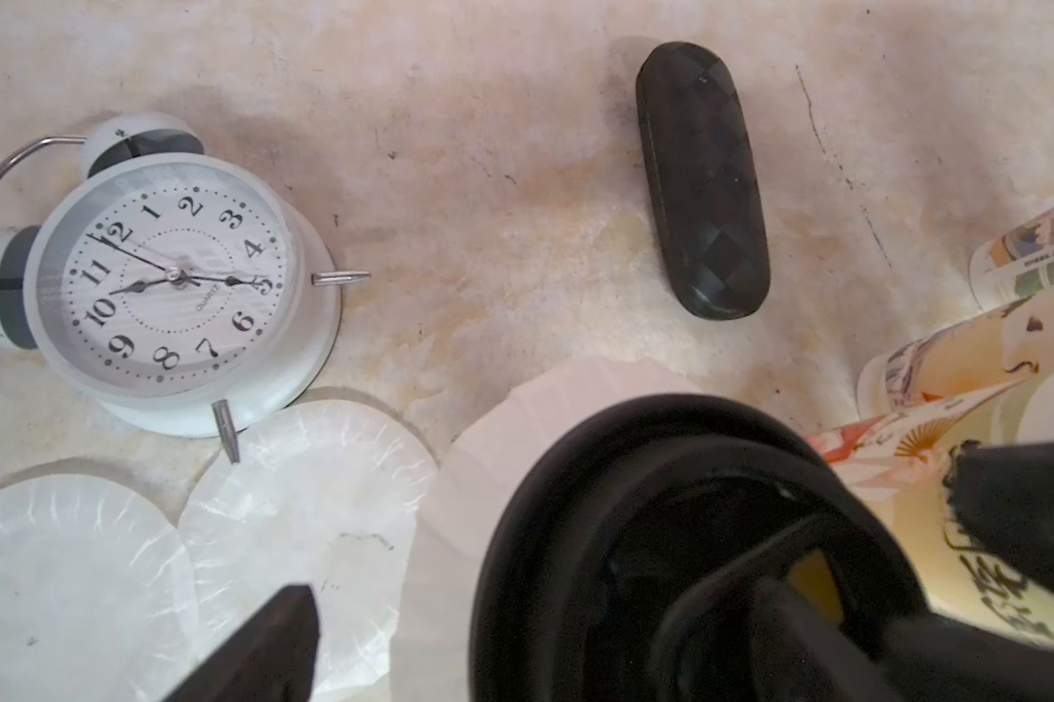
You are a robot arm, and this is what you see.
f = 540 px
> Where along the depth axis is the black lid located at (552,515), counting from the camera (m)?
Around 0.097 m.
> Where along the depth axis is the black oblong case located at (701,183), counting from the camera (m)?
Around 0.297 m.
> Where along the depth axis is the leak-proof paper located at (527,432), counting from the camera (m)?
Around 0.105 m.
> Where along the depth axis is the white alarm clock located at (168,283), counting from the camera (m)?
Around 0.227 m.
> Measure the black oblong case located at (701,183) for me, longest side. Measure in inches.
Around 6.3 in.
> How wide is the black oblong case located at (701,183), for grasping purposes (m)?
Around 0.062 m.
